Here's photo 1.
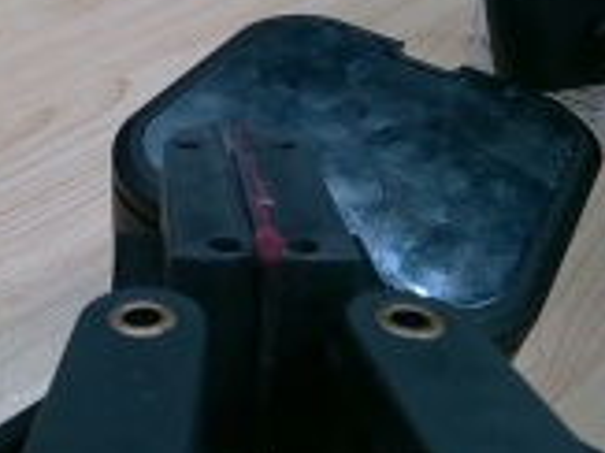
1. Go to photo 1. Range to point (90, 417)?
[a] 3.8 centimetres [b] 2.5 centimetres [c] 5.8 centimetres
c
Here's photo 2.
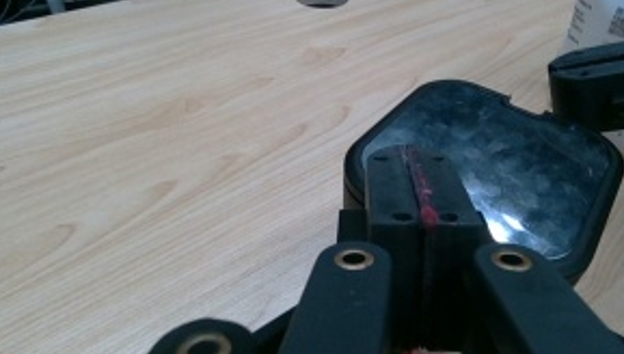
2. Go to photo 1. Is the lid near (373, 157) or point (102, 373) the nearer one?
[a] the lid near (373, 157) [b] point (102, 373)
b
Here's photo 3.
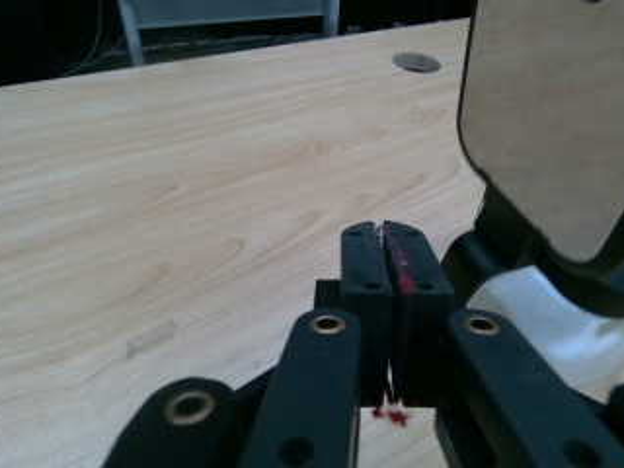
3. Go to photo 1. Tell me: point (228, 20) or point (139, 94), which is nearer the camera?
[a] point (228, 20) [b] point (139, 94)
b
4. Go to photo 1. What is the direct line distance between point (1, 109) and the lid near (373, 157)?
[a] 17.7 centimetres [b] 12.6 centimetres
a
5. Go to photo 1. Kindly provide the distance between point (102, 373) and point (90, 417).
0.5 centimetres
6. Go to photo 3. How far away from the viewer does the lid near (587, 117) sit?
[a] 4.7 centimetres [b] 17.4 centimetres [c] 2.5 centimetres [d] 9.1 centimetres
d
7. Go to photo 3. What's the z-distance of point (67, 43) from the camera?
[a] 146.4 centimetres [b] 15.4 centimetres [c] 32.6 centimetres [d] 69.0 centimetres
a
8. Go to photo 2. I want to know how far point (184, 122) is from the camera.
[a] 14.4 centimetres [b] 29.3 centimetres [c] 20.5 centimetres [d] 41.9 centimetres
b
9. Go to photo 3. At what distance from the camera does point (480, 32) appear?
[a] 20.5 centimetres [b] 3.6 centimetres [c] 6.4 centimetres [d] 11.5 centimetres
d
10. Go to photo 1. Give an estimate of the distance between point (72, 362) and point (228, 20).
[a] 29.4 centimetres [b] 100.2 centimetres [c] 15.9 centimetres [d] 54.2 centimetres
a
